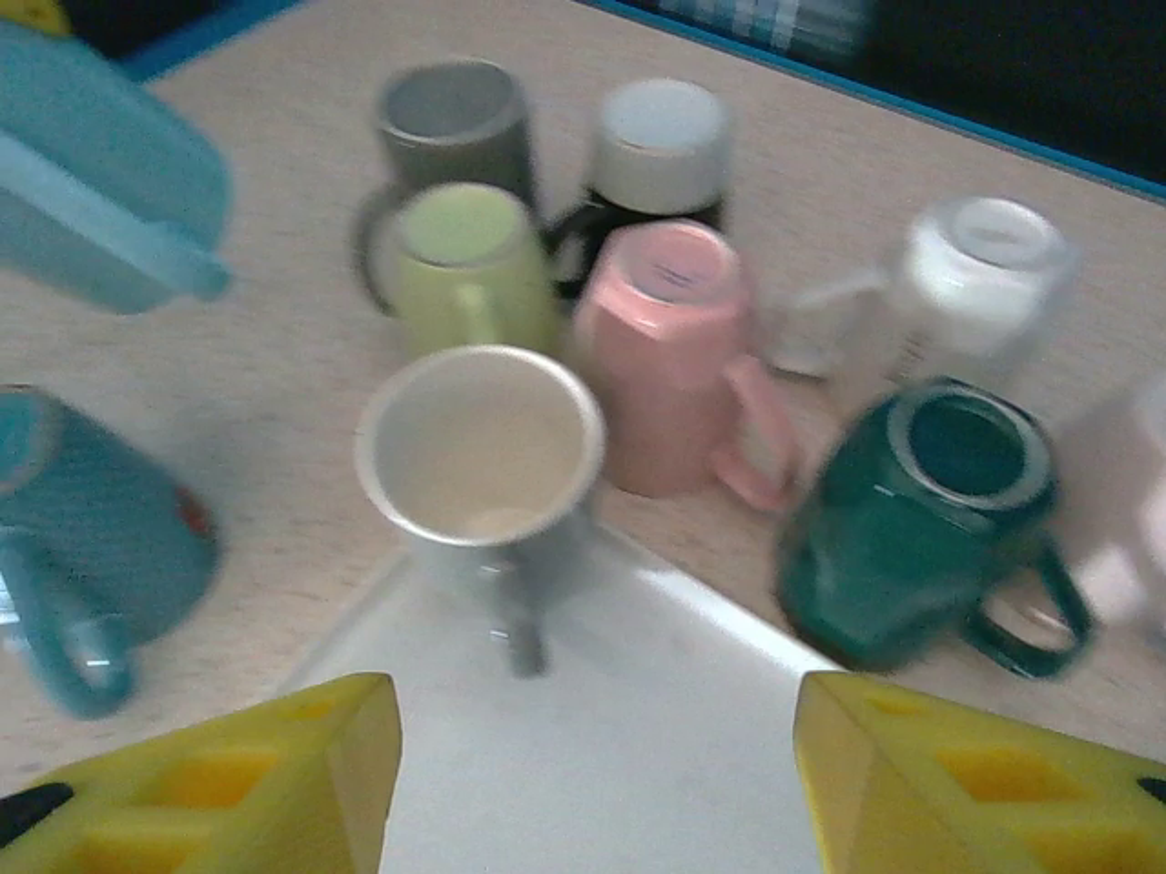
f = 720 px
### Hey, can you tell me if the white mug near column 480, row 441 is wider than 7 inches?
no

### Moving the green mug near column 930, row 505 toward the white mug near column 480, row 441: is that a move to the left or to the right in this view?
left

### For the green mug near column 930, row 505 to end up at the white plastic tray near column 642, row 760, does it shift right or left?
left

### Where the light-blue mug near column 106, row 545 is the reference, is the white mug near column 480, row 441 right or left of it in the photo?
right

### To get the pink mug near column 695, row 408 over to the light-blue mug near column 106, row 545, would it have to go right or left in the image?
left

